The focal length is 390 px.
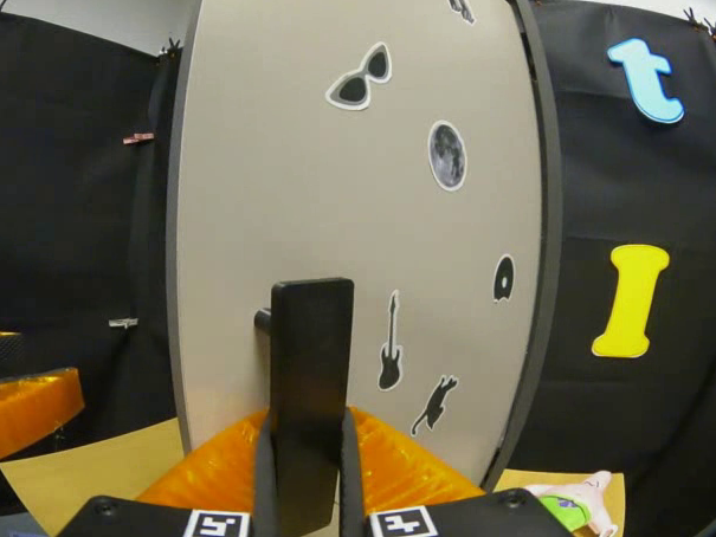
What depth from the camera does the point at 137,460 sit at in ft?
1.531

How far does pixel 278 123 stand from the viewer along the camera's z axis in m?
0.120

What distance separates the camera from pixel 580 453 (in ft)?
2.746

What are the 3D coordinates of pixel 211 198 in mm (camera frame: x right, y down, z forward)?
(-44, -24, 107)

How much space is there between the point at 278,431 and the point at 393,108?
6.03 inches

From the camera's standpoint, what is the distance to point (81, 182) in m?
0.882

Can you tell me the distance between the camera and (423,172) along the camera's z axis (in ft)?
0.553

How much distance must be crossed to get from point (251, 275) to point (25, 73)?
4.474 feet

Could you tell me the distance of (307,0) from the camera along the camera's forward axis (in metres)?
0.120

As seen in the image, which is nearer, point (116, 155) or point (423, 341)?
point (423, 341)

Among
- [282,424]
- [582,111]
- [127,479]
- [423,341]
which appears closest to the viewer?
[282,424]

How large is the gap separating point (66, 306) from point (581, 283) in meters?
1.373

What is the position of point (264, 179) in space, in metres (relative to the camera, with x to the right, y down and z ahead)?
(-0.031, -0.033, 0.119)

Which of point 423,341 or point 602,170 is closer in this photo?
point 423,341

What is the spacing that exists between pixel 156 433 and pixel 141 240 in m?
0.712

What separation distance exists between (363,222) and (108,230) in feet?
3.628

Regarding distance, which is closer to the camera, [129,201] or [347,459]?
[347,459]

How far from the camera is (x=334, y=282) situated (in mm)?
119

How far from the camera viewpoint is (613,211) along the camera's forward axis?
29.62 inches

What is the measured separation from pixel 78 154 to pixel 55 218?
0.238 m

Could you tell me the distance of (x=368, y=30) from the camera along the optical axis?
0.144m

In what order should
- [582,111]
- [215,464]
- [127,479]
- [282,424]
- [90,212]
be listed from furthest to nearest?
[90,212], [582,111], [127,479], [282,424], [215,464]

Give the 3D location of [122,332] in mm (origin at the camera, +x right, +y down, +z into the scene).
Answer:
(-706, 240, 981)
